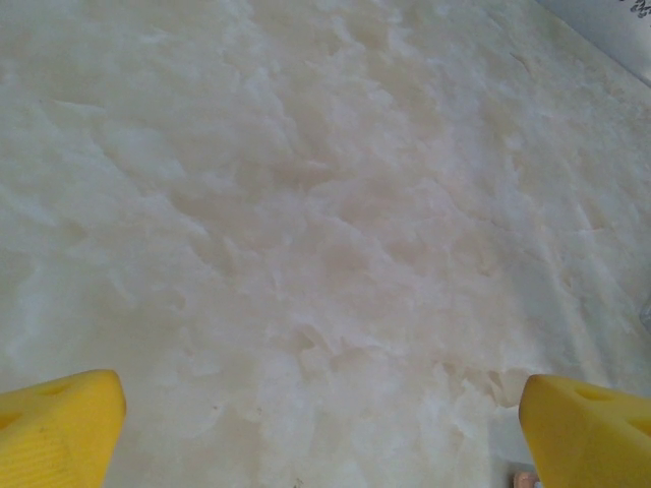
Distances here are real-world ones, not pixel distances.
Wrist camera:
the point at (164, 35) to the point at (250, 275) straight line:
15.2 cm
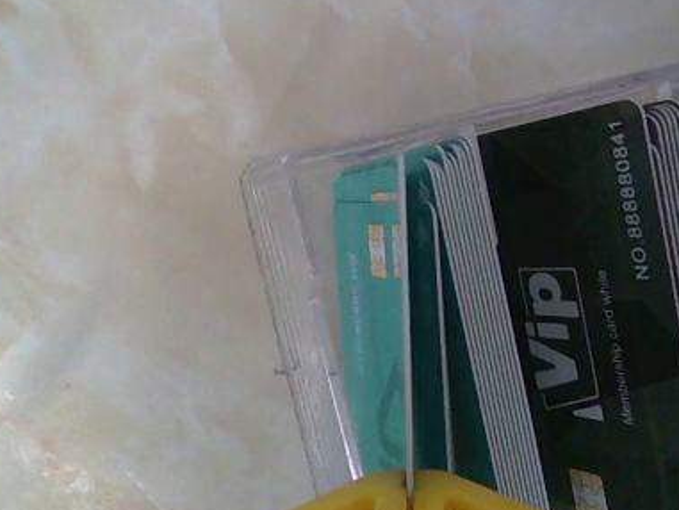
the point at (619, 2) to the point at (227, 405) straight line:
14.0 cm
